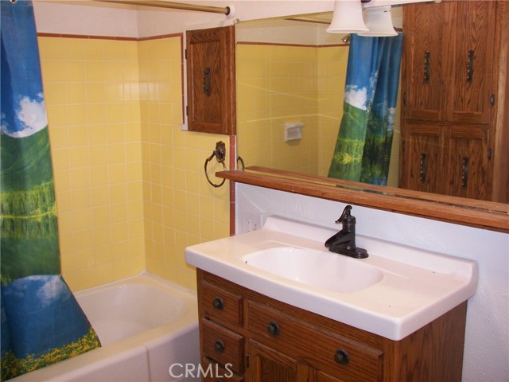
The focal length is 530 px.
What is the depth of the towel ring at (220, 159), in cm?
250.5
